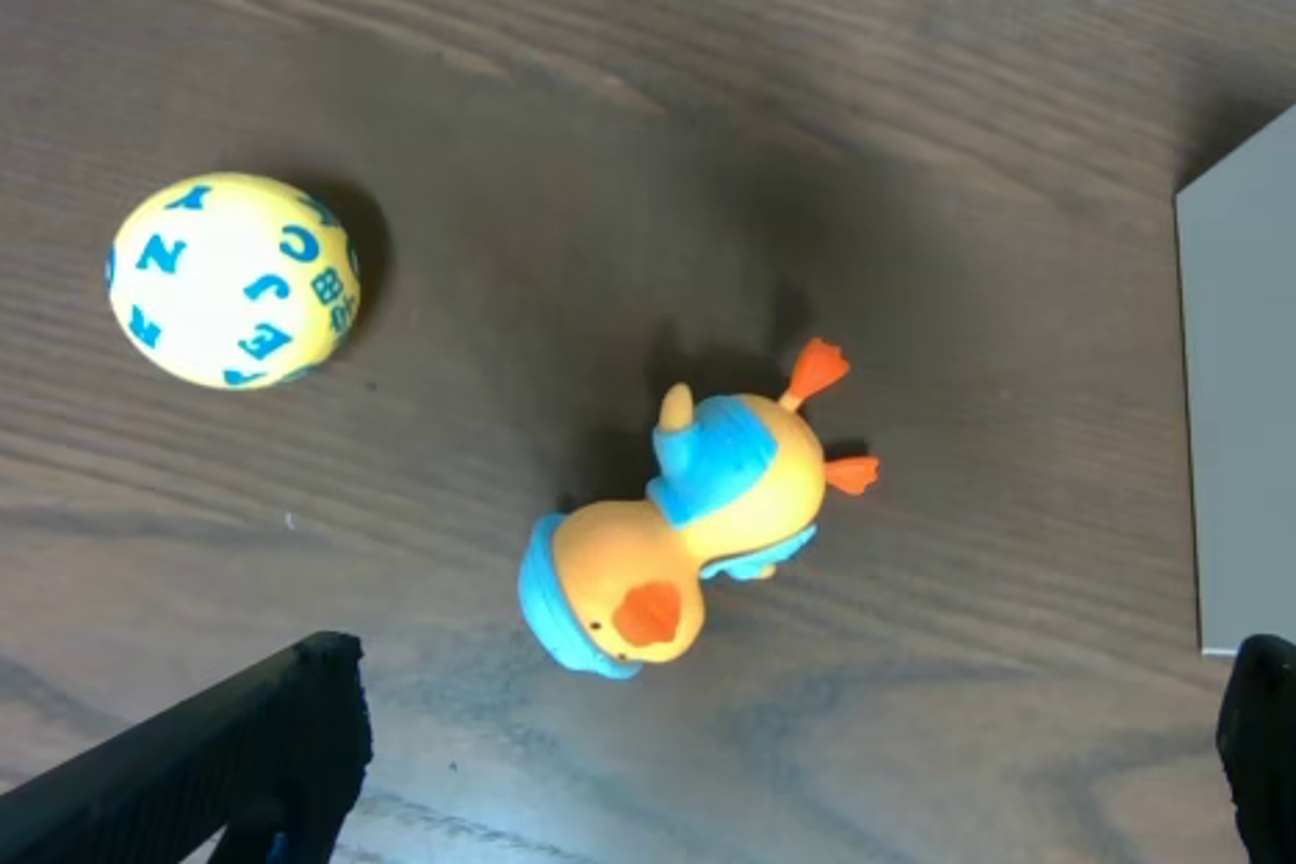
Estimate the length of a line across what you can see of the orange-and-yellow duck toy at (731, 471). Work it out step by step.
Actual size ≈ 12.4 cm
Edges: (543, 645), (847, 366)
Size in the image = √((847 − 543)² + (645 − 366)²) = 413 px
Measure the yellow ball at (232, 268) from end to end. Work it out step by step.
Actual size ≈ 6.1 cm
Edges: (232, 175), (232, 386)
Size in the image = 386 − 175 = 211 px
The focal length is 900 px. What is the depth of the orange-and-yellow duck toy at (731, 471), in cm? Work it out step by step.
Depth = focal length × actual size ÷ size in the image = 900 × 12.4 ÷ 413 = 27.0 cm
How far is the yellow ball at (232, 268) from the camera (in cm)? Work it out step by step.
Depth = focal length × actual size ÷ size in the image = 900 × 6.1 ÷ 211 = 26.0 cm
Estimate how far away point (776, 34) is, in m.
0.366
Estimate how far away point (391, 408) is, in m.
0.303
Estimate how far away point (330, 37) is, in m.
0.333
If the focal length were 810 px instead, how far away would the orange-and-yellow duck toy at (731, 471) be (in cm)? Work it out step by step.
Depth = focal length × actual size ÷ size in the image = 810 × 12.4 ÷ 413 = 24.3 cm
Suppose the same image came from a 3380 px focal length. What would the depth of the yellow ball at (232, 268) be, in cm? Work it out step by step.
Depth = focal length × actual size ÷ size in the image = 3380 × 6.1 ÷ 211 = 97.7 cm
